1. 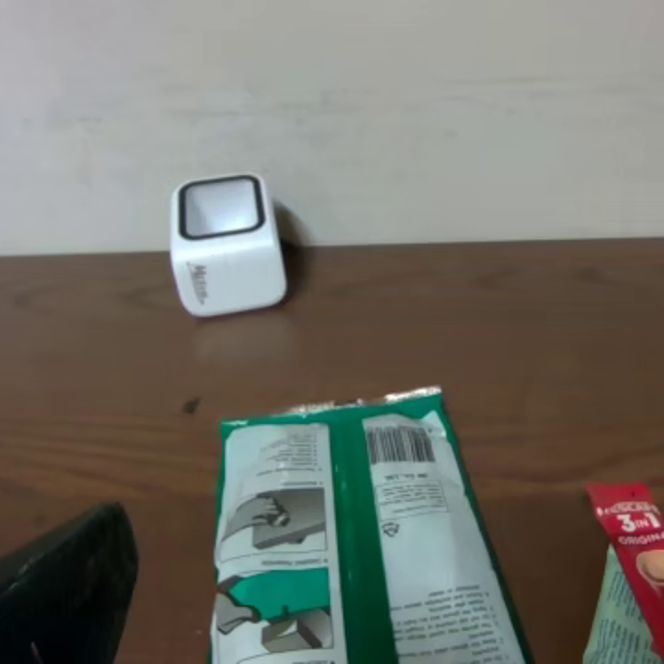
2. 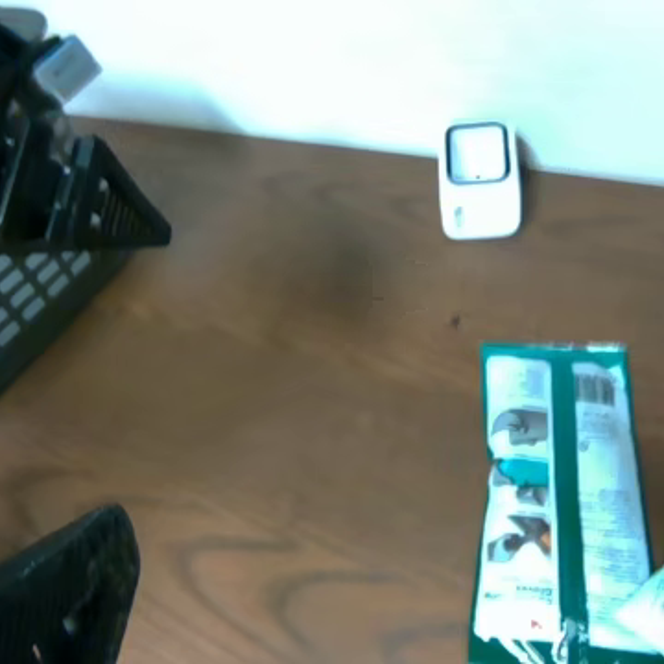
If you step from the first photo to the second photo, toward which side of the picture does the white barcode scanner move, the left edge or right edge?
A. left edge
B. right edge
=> B.
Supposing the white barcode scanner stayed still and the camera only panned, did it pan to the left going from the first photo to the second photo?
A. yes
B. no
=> A.
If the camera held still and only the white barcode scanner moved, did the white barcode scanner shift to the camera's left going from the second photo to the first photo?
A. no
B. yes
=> B.
